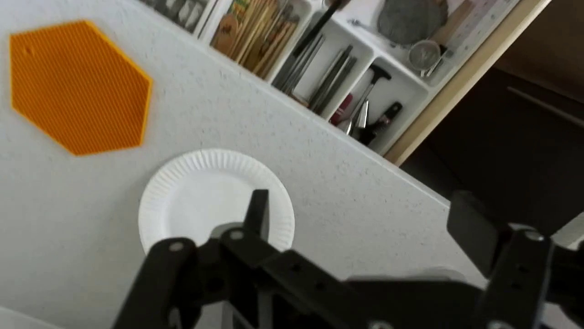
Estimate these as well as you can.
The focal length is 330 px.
| pixel [29, 267] to pixel [222, 19] dist (cm) | 53.9 |
| camera depth of pixel [29, 267] (cm) | 58.5 |
| pixel [92, 295] camera range (cm) | 61.5 |
| measured distance pixel [92, 295] to pixel [510, 25] (cm) | 82.5 |
| pixel [108, 195] z-depth (cm) | 51.5 |
| line length pixel [85, 216] to pixel [108, 195] (cm) | 6.2 |
| distance camera to pixel [85, 216] (cm) | 53.4 |
| pixel [510, 25] camera range (cm) | 48.9 |
